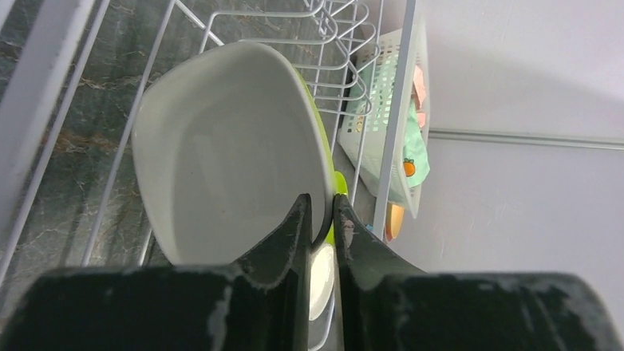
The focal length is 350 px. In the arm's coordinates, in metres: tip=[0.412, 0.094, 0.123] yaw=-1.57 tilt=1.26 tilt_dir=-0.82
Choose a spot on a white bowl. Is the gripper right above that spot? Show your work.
White bowl: at (228, 141)
Going straight down, the gripper lands at: (184, 186)
Offset right in the picture: about 0.010 m
Offset up in the picture: about 0.024 m
Picture right, in the arm's axes = (cos(yaw), sin(yaw)) = (cos(-1.57), sin(-1.57)) = (0.001, -1.000)
Picture up, in the arm's axes = (-sin(yaw), cos(yaw)) = (1.000, 0.001)
Move = offset right * picture right + offset up * picture up = 0.010 * (0.001, -1.000) + 0.024 * (1.000, 0.001) = (0.024, -0.010) m
Target = tip + move = (0.412, 0.094) + (0.024, -0.010) = (0.436, 0.084) m
Length of the move = sqrt(0.024^2 + (-0.010)^2) = 0.026 m
Lined up (within 0.02 m)? 0.026 >= 0.02, so no
